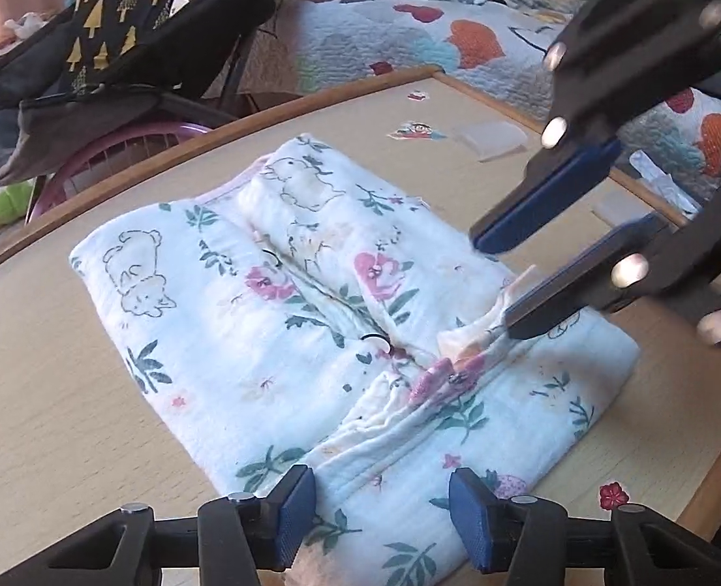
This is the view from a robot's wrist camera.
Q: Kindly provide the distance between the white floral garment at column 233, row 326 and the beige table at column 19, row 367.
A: 142 mm
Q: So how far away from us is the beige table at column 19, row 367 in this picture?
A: 221 mm
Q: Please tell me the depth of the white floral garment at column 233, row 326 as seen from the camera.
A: 198 mm
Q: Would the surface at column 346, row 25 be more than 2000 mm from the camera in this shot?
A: No
